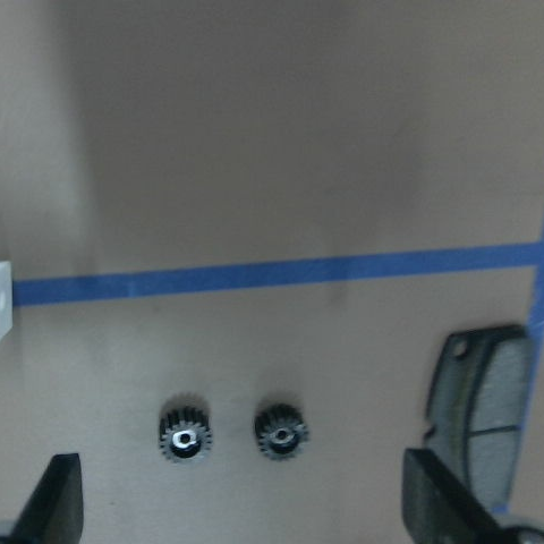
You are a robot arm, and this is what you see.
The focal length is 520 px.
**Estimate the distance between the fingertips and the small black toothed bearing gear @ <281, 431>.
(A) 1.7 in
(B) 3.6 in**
B

